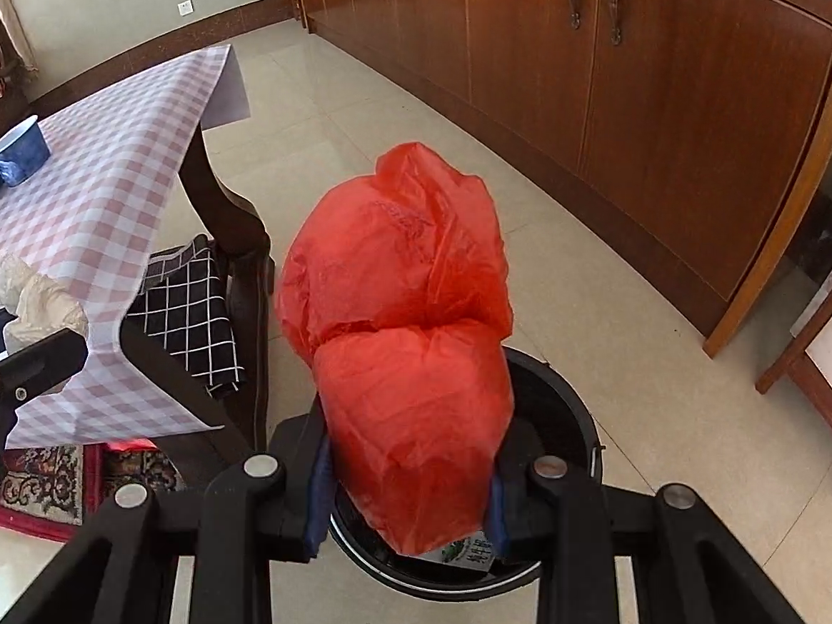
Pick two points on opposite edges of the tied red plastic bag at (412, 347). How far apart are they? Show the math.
Real span: about 4.9 cm
Endpoints: (316, 384), (510, 311)
Span in the image = sqrt((510 - 316)^2 + (384 - 311)^2) = 207 px
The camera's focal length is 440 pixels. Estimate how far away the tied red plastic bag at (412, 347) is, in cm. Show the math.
Distance from the camera = focal length * real span / span in the image = 440 * 4.9 / 207 = 10.4 cm
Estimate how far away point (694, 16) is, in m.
0.410
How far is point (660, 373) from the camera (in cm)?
61.2
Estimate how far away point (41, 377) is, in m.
0.116
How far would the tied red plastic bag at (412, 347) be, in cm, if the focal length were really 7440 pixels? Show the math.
Distance from the camera = focal length * real span / span in the image = 7440 * 4.9 / 207 = 176.1 cm
